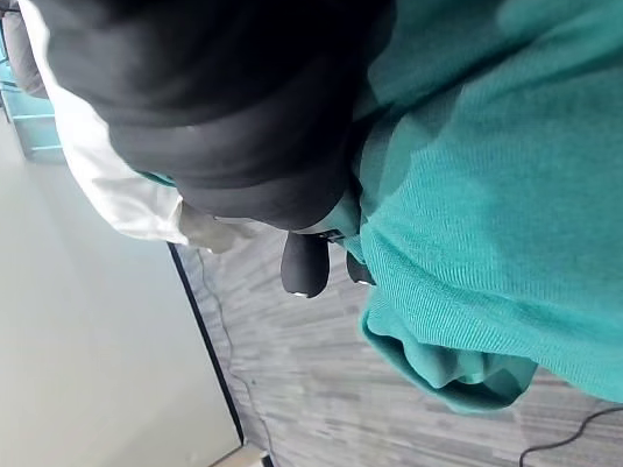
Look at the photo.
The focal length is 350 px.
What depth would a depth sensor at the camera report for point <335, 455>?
About 140.1 centimetres
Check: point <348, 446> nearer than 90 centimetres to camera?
No
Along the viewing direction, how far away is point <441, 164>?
About 5.5 centimetres
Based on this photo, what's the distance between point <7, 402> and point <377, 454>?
About 189.7 centimetres
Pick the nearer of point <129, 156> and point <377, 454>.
Point <129, 156>
